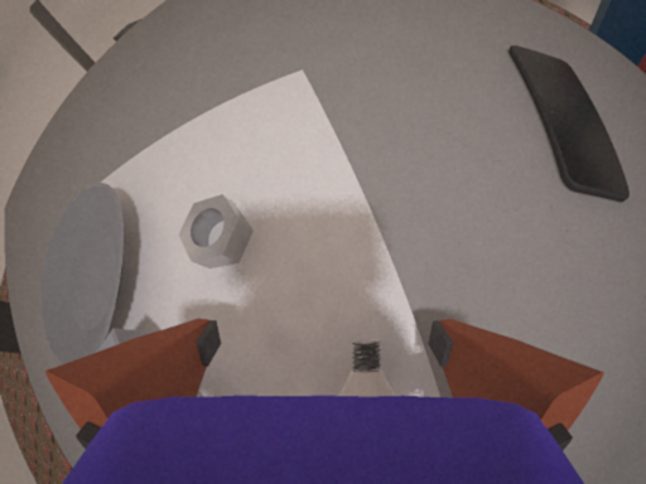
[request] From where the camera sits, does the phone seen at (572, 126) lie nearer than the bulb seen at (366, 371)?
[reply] No
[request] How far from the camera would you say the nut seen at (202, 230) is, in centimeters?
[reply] 13.4 cm.
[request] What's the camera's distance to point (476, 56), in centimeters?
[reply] About 15.3 cm from the camera.
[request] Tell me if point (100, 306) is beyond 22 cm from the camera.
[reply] No
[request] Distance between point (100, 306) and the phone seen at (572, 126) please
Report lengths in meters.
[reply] Estimated: 0.351 m.
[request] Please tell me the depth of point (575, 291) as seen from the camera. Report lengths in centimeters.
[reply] About 9.5 cm.
